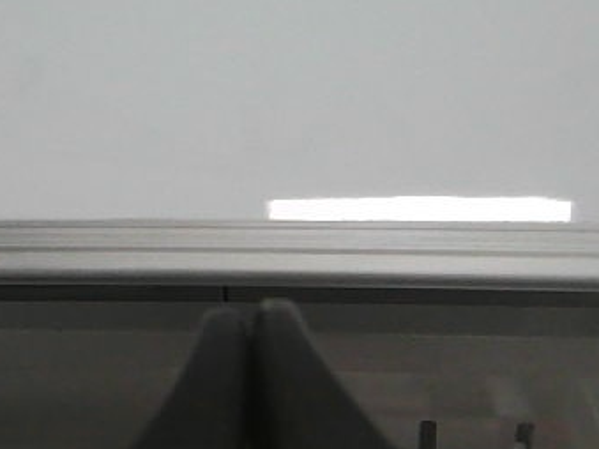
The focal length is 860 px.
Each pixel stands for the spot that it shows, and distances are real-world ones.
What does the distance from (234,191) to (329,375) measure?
20.0 cm

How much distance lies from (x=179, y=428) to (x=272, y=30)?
220mm

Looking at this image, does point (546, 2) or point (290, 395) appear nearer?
point (290, 395)

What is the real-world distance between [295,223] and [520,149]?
77 mm

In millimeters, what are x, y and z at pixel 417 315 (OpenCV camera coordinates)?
(40, 31, 303)

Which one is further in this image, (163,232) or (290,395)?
(163,232)

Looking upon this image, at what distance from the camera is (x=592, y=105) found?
28.4 cm

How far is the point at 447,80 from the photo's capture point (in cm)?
28.6

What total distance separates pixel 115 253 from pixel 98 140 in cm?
3.9

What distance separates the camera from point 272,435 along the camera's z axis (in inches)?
3.40

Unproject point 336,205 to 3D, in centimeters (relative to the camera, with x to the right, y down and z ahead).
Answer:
(1.2, -0.6, 28.9)

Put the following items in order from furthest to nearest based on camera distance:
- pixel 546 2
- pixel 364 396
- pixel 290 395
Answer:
pixel 364 396, pixel 546 2, pixel 290 395

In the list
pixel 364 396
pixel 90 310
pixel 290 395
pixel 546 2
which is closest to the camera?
pixel 290 395

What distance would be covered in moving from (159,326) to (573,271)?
14.3cm

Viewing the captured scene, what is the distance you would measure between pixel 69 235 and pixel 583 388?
0.211m

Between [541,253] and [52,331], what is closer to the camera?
[541,253]

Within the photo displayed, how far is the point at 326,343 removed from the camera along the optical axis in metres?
0.327

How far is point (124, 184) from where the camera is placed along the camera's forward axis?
0.963 feet

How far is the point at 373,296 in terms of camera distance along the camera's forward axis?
0.294 metres

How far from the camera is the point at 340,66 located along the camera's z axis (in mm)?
288

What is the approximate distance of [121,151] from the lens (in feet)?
0.962

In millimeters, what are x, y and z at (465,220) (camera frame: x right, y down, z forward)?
(54, -2, 287)

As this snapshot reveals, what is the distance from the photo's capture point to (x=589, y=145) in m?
0.285
